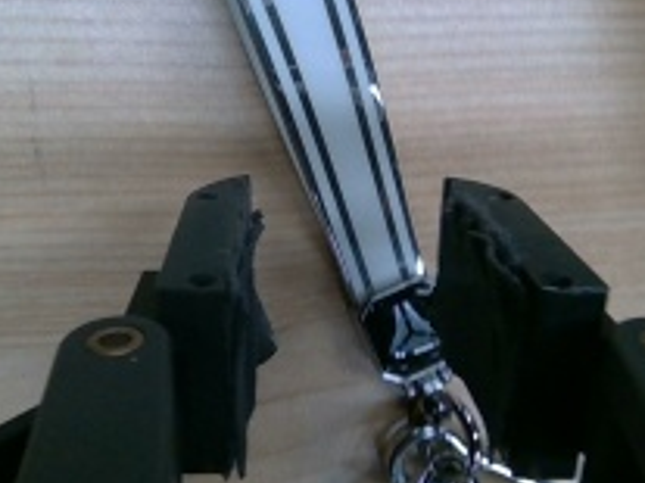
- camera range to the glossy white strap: 104 millimeters
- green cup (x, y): not in this picture
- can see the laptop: false
